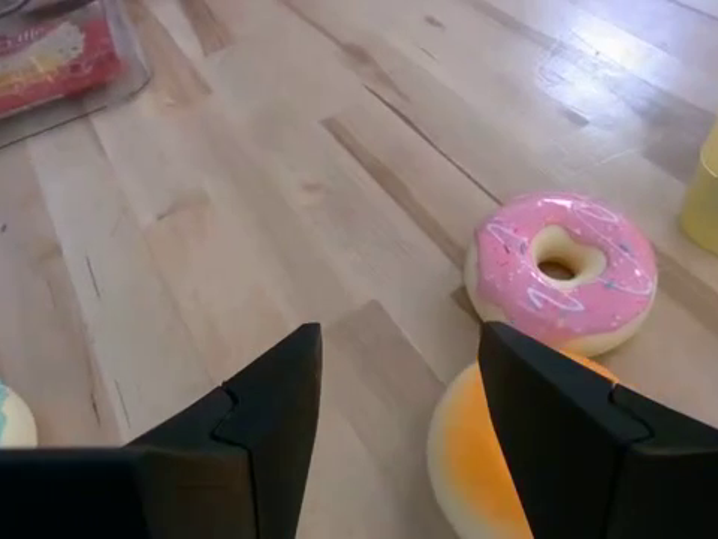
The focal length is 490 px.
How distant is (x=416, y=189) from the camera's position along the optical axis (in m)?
0.284

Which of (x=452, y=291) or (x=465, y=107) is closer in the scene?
(x=452, y=291)

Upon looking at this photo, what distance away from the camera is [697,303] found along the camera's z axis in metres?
0.225

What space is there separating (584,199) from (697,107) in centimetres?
13.4

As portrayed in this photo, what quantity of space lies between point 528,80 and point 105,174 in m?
0.289

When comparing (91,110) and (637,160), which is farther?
(91,110)

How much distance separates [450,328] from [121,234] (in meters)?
0.201

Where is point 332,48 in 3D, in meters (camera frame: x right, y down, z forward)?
(-0.020, -0.169, 0.372)

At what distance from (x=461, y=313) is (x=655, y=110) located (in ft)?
0.616

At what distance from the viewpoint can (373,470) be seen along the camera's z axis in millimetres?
204

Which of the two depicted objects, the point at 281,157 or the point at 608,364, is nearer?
the point at 608,364

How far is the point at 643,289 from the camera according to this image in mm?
203

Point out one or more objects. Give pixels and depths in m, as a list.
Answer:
- orange doughnut [479,440]: 0.178 m
- pink doughnut [561,268]: 0.234 m

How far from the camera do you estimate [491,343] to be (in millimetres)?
102

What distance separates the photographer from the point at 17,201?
0.318 metres

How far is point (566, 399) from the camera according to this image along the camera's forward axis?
71 millimetres

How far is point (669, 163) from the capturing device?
27.1 centimetres

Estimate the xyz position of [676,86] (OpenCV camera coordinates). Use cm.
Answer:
(20.2, -11.6, 30.4)
